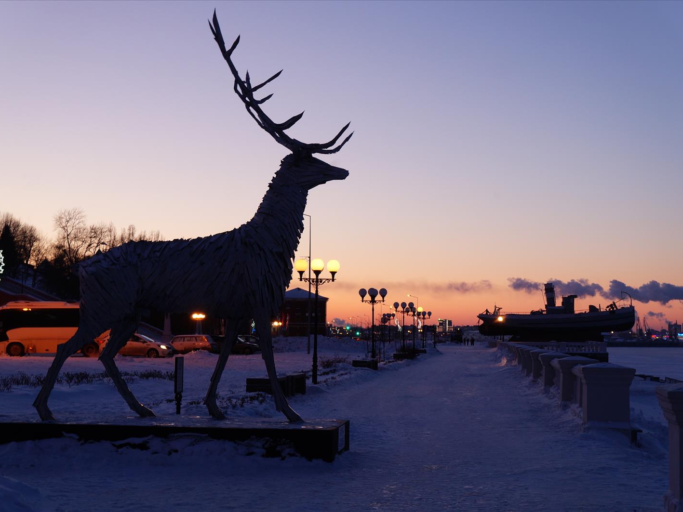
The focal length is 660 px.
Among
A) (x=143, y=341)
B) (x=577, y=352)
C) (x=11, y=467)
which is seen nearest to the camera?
(x=11, y=467)

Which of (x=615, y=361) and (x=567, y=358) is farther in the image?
(x=615, y=361)

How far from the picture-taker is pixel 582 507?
6161 mm

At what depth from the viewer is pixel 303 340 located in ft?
201

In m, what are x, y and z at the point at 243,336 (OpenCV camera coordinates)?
(-7.15, 5.91, 47.85)

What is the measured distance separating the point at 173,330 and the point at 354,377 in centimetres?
4317

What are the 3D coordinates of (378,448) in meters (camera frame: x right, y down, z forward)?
(0.53, 2.81, 9.60)

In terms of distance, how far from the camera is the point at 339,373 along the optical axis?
25989 mm

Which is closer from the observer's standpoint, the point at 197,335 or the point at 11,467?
the point at 11,467

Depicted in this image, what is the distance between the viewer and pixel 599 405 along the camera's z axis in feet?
34.5

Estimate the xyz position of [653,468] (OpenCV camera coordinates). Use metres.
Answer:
(3.79, 2.59, 8.07)

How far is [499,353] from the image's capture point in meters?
46.1

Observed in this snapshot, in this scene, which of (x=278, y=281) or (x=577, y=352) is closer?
(x=278, y=281)

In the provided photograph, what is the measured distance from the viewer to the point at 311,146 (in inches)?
358

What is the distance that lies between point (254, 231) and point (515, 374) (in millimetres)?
19545

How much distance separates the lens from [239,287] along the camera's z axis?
8.79 m

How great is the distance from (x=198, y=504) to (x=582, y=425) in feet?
23.4

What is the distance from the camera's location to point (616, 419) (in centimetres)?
1046

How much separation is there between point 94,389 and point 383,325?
159 ft

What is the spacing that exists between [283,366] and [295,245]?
21.6 m

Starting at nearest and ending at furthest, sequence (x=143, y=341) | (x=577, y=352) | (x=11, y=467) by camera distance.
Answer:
(x=11, y=467), (x=143, y=341), (x=577, y=352)

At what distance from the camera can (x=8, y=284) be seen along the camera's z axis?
53.1m

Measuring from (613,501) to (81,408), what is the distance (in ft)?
34.5
